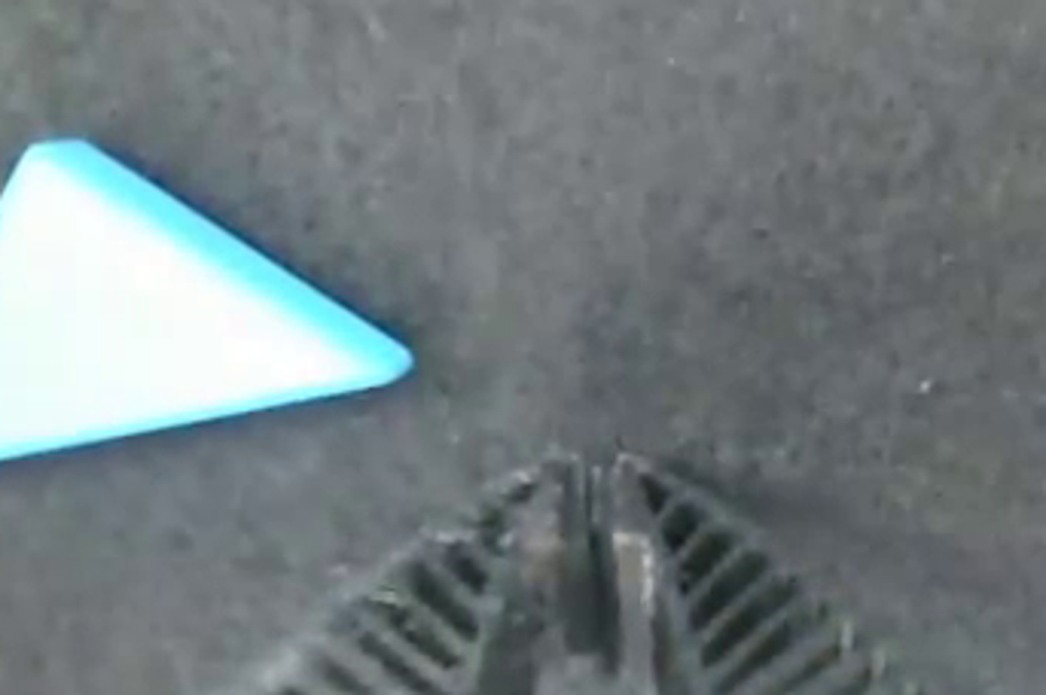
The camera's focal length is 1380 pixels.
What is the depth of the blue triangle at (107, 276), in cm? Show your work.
Physical size ~ 2.5 cm
Opposite edges: (81, 140), (138, 433)
Size in the image = sqrt((138 - 81)**2 + (433 - 140)**2) = 298 px
Depth = focal length * physical size / size in the image = 1380 * 2.5 / 298 = 11.6 cm
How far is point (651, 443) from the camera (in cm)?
12.2
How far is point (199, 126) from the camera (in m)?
0.118
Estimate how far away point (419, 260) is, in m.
0.120
